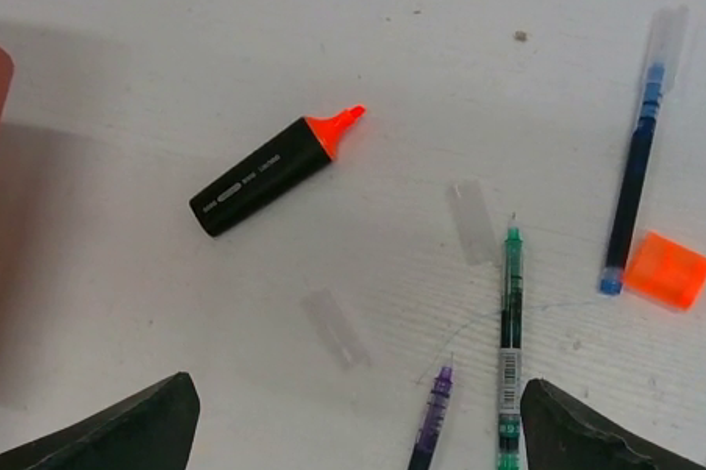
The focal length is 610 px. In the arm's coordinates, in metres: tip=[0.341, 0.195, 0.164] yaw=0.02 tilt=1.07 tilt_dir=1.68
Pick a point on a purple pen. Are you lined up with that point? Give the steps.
Purple pen: pixel (425, 442)
Where the gripper would land, going straight down: (418, 413)
Offset right in the picture ≈ 0.004 m
Offset up in the picture ≈ -0.013 m
Picture right, in the arm's axes = (cos(yaw), sin(yaw)) = (cos(0.02), sin(0.02)) = (1.000, 0.020)
Picture up, in the arm's axes = (-sin(yaw), cos(yaw)) = (-0.020, 1.000)
Move = offset right × picture right + offset up × picture up = 0.004 × (1.000, 0.020) + (-0.013) × (-0.020, 1.000) = (0.004, -0.013) m
New position = tip + move = (0.341, 0.195) + (0.004, -0.013) = (0.345, 0.182) m
Distance to move = √(0.004² + (-0.013)²) = 0.014 m
Lined up (within 0.02 m)? 0.014 < 0.02, so yes
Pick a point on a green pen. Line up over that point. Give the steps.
Green pen: pixel (509, 348)
Where the gripper would land, going straight down: (418, 413)
Offset right in the picture ≈ 0.043 m
Offset up in the picture ≈ 0.029 m
Picture right, in the arm's axes = (cos(yaw), sin(yaw)) = (cos(0.02), sin(0.02)) = (1.000, 0.020)
Picture up, in the arm's axes = (-sin(yaw), cos(yaw)) = (-0.020, 1.000)
Move = offset right × picture right + offset up × picture up = 0.043 × (1.000, 0.020) + 0.029 × (-0.020, 1.000) = (0.042, 0.030) m
New position = tip + move = (0.341, 0.195) + (0.042, 0.030) = (0.383, 0.225) m
Distance to move = √(0.042² + 0.030²) = 0.052 m
Lined up before moving (within 0.02 m)? 0.052 ≥ 0.02, so no
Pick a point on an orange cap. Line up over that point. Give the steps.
Orange cap: pixel (666, 270)
Where the gripper would land, going straight down: (418, 413)
Offset right in the picture ≈ 0.113 m
Offset up in the picture ≈ 0.063 m
Picture right, in the arm's axes = (cos(yaw), sin(yaw)) = (cos(0.02), sin(0.02)) = (1.000, 0.020)
Picture up, in the arm's axes = (-sin(yaw), cos(yaw)) = (-0.020, 1.000)
Move = offset right × picture right + offset up × picture up = 0.113 × (1.000, 0.020) + 0.063 × (-0.020, 1.000) = (0.112, 0.065) m
New position = tip + move = (0.341, 0.195) + (0.112, 0.065) = (0.453, 0.260) m
Distance to move = √(0.112² + 0.065²) = 0.129 m
Lined up before moving (within 0.02 m)? 0.129 ≥ 0.02, so no
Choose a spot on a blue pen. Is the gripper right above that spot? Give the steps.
Blue pen: pixel (669, 21)
Where the gripper would land, going straight down: (418, 413)
Offset right in the picture ≈ 0.125 m
Offset up in the picture ≈ 0.191 m
Picture right, in the arm's axes = (cos(yaw), sin(yaw)) = (cos(0.02), sin(0.02)) = (1.000, 0.020)
Picture up, in the arm's axes = (-sin(yaw), cos(yaw)) = (-0.020, 1.000)
Move = offset right × picture right + offset up × picture up = 0.125 × (1.000, 0.020) + 0.191 × (-0.020, 1.000) = (0.121, 0.194) m
New position = tip + move = (0.341, 0.195) + (0.121, 0.194) = (0.462, 0.389) m
Distance to move = √(0.121² + 0.194²) = 0.229 m
Lined up (within 0.02 m)? 0.229 ≥ 0.02, so no
